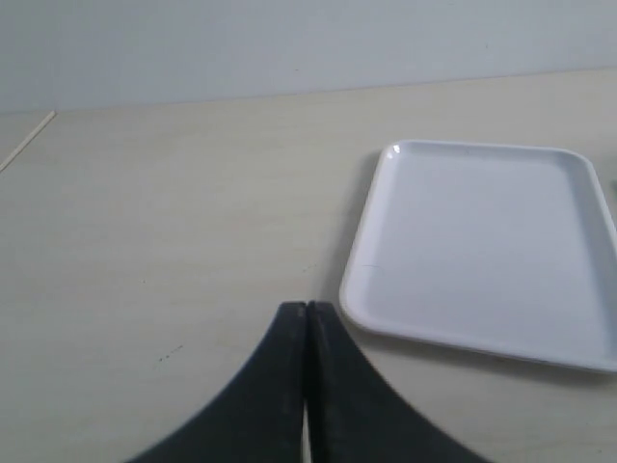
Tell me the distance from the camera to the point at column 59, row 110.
662 mm
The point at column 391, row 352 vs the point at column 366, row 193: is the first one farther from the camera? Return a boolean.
false
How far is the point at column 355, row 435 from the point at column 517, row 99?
602 mm
